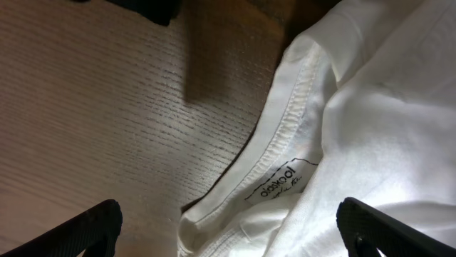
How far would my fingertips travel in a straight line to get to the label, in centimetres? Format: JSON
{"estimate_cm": 7.1}
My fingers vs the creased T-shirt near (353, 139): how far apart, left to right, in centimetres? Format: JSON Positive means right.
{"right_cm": 6.1}
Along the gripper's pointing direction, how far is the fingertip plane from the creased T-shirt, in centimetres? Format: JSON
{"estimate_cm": 2.7}
